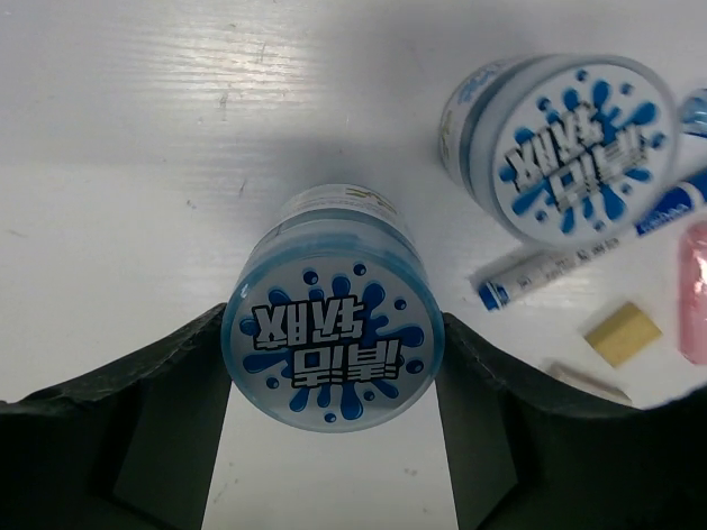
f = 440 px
1. Is it the spot at pixel (x=359, y=501) or the spot at pixel (x=507, y=181) that's closer to the camera?
the spot at pixel (x=507, y=181)
2. Is it the spot at pixel (x=553, y=130) or the spot at pixel (x=661, y=208) that's closer to the camera?
the spot at pixel (x=553, y=130)
3. Is it the spot at pixel (x=183, y=419) or the spot at pixel (x=130, y=471) that's closer to the camera?
the spot at pixel (x=130, y=471)
4. What's the distance from my viewpoint to the spot at pixel (x=70, y=73)?
18.8 centimeters
